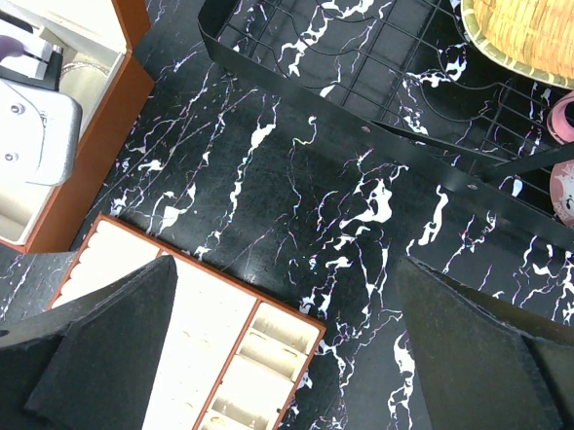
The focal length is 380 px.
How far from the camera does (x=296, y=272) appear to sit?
342 millimetres

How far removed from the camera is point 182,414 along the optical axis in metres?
0.309

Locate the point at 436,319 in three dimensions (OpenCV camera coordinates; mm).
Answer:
(43, 30, 108)

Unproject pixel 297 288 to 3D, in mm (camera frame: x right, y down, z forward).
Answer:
(10, 66, 341)

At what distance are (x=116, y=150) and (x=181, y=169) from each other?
5.9 centimetres

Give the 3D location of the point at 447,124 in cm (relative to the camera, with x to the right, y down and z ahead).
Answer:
(15.0, -8.5, 35.4)

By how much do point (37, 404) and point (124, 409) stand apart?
0.129 ft

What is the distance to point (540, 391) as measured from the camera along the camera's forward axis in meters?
0.064

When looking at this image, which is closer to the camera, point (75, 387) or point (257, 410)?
point (75, 387)

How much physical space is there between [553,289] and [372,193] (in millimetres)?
189

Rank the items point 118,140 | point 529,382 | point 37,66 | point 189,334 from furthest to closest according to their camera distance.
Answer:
point 118,140 > point 189,334 > point 37,66 > point 529,382

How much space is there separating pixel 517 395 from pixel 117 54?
0.326m

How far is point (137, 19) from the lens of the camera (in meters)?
0.279

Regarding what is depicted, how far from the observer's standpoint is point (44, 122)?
0.521 feet

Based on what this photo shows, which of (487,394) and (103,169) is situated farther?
(103,169)

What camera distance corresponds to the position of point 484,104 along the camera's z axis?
35.6cm

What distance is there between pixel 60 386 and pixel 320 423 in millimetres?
308

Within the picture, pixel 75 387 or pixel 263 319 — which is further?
pixel 263 319

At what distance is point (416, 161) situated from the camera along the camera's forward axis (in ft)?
1.024

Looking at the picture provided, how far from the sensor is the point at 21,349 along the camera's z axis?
64 mm

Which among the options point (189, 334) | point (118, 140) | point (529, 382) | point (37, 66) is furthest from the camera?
point (118, 140)

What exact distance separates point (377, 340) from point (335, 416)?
7.6 cm

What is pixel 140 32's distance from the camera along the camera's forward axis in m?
0.290
